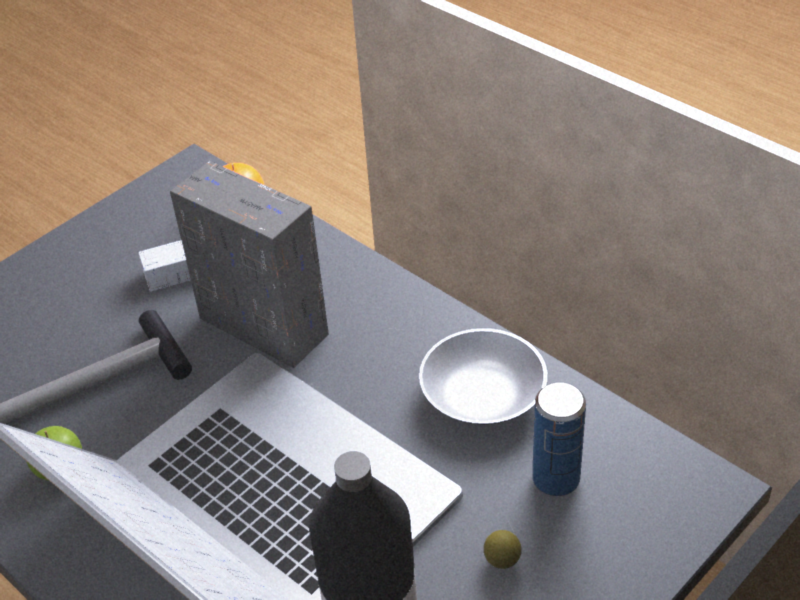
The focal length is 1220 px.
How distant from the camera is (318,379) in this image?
58.52 inches

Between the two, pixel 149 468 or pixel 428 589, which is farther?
pixel 149 468

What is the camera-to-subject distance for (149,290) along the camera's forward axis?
161.5cm

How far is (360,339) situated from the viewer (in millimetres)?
1531

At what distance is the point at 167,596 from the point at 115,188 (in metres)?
1.841

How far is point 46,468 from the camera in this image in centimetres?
117.2

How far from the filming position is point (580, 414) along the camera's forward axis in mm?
1255

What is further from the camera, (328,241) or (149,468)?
(328,241)

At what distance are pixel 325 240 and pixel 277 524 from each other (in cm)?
47.9

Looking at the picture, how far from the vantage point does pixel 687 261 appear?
176.8 cm

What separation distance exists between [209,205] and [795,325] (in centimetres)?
82.9

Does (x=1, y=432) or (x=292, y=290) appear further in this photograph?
(x=292, y=290)

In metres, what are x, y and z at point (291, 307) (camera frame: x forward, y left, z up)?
(1.442, 0.128, -0.009)

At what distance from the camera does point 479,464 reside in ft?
4.526

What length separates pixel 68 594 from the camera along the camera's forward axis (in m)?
1.285

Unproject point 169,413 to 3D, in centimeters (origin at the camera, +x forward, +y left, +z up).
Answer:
(146.0, 27.6, -13.6)

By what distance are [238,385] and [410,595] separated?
458 mm

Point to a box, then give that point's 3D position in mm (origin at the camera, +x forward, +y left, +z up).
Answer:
(252,261), at (1409, 170, 44)

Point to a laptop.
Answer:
(235, 484)
